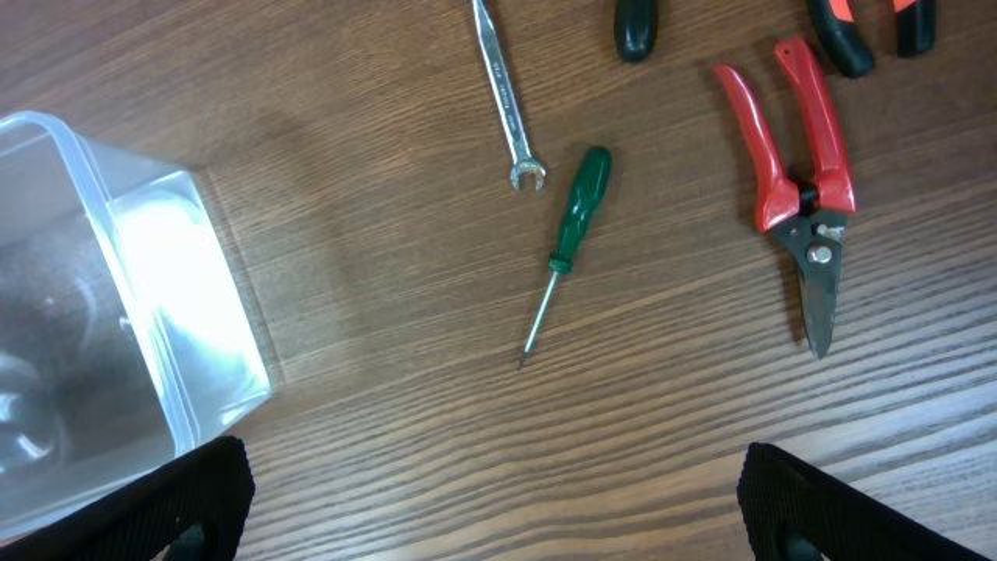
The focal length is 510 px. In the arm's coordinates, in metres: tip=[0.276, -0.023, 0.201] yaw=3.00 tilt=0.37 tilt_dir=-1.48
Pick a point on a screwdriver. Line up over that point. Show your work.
Screwdriver: pixel (589, 184)
Going straight down, the gripper lands at: (526, 311)
Gap right in the picture ≈ 0.035 m
Gap up in the picture ≈ 0.074 m
Picture right, in the arm's axes = (cos(yaw), sin(yaw)) = (cos(3.00), sin(3.00)) = (-0.990, 0.141)
Picture up, in the arm's axes = (-sin(yaw), cos(yaw)) = (-0.141, -0.990)
Move = gap right × picture right + gap up × picture up = 0.035 × (-0.990, 0.141) + 0.074 × (-0.141, -0.990) = (-0.045, -0.068) m
Target = tip + move = (0.276, -0.023) + (-0.045, -0.068) = (0.231, -0.091) m
Distance to move = √((-0.045)² + (-0.068)²) = 0.082 m
Lined up already (within 0.02 m)? 0.082 ≥ 0.02, so no
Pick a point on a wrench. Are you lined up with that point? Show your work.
Wrench: pixel (524, 164)
Going straight down, the gripper lands at: (526, 311)
Gap right in the picture ≈ -0.001 m
Gap up in the picture ≈ 0.088 m
Picture right, in the arm's axes = (cos(yaw), sin(yaw)) = (cos(3.00), sin(3.00)) = (-0.990, 0.141)
Picture up, in the arm's axes = (-sin(yaw), cos(yaw)) = (-0.141, -0.990)
Move = gap right × picture right + gap up × picture up = -0.001 × (-0.990, 0.141) + 0.088 × (-0.141, -0.990) = (-0.011, -0.087) m
Target = tip + move = (0.276, -0.023) + (-0.011, -0.087) = (0.265, -0.110) m
Distance to move = √((-0.011)² + (-0.087)²) = 0.088 m
Lined up (within 0.02 m)? 0.088 ≥ 0.02, so no
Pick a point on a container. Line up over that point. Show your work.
Container: pixel (133, 374)
Going straight down, the gripper lands at: (526, 311)
Gap right in the picture ≈ -0.267 m
Gap up in the picture ≈ -0.050 m
Picture right, in the arm's axes = (cos(yaw), sin(yaw)) = (cos(3.00), sin(3.00)) = (-0.990, 0.141)
Picture up, in the arm's axes = (-sin(yaw), cos(yaw)) = (-0.141, -0.990)
Move = gap right × picture right + gap up × picture up = -0.267 × (-0.990, 0.141) + (-0.050) × (-0.141, -0.990) = (0.271, 0.012) m
Target = tip + move = (0.276, -0.023) + (0.271, 0.012) = (0.547, -0.011) m
Distance to move = √(0.271² + 0.012²) = 0.271 m
Lined up already (within 0.02 m)? 0.271 ≥ 0.02, so no
